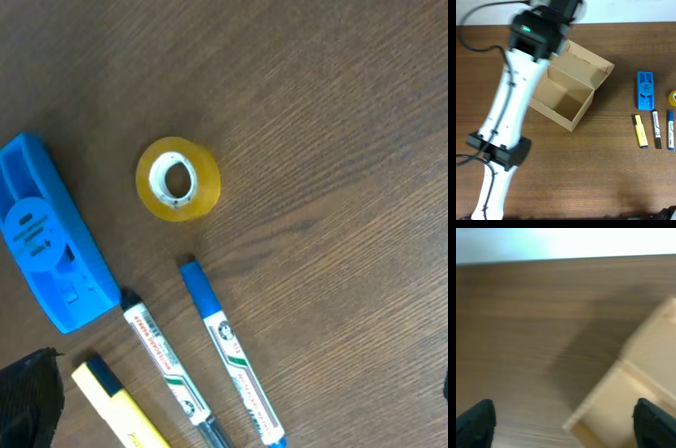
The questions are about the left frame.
Measured from the camera, the highlighter at (x=118, y=404) is 29.4 centimetres away.
The straight-line distance between the gripper tips and the blue case at (x=43, y=234) is 24.6 centimetres.
The sideways and vertical offset from the gripper's axis to the highlighter at (x=118, y=404) is 10.3 centimetres left and 17.3 centimetres down.
Looking down the gripper's axis, the fingertips are behind the markers at (x=230, y=355) by 13.6 centimetres.
